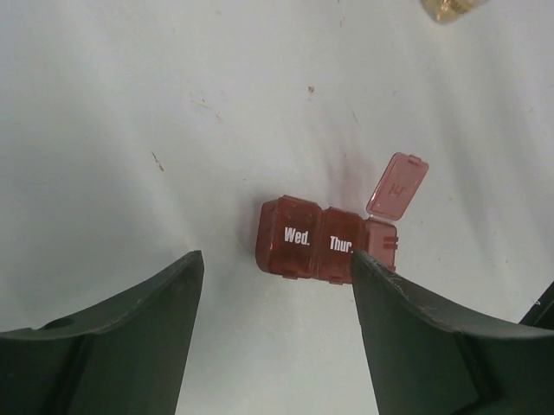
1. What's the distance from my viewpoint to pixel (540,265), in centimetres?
Maybe 32.9 centimetres.
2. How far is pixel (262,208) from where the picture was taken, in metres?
Looks like 0.182 metres.
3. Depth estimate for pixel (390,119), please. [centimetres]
Its depth is about 24.3 centimetres.
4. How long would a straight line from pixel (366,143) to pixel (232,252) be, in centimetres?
About 11.9 centimetres, straight-line.
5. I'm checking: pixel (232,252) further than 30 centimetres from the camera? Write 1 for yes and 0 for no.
0
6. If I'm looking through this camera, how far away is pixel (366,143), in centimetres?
The camera is 22.9 centimetres from pixel (366,143).
